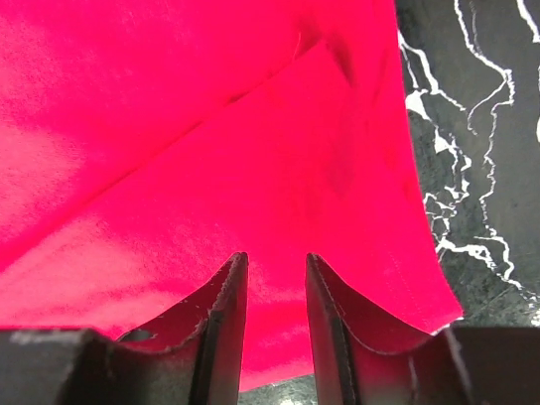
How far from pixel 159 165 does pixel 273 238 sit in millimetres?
55

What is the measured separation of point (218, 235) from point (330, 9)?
0.317ft

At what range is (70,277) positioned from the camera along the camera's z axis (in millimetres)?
176

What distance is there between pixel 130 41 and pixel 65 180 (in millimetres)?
64

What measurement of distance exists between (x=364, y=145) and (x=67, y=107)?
118 millimetres

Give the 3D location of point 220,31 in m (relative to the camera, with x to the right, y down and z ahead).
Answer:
(-0.018, -0.062, 0.143)

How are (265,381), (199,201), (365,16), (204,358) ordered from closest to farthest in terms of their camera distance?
1. (204,358)
2. (365,16)
3. (199,201)
4. (265,381)

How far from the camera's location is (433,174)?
6.28 inches

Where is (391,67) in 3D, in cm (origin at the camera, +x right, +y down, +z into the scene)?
(4.5, -5.0, 14.3)

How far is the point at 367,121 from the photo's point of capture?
0.481 feet

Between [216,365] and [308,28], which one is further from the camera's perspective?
[308,28]

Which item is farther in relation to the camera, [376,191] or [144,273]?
[144,273]

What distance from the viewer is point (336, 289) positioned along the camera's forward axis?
10.5cm

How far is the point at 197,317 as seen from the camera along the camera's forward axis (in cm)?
8.6

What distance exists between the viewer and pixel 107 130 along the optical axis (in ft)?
0.512

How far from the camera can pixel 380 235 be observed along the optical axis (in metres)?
0.157

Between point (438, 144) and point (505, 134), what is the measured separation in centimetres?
2.7

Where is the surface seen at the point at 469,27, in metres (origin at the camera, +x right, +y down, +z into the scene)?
(0.074, -0.065, 0.143)

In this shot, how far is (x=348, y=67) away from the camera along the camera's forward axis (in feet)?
0.468

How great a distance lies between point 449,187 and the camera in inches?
6.32

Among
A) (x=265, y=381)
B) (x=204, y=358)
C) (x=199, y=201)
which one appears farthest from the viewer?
(x=265, y=381)

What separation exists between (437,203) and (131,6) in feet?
0.468

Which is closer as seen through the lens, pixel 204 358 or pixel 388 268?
pixel 204 358
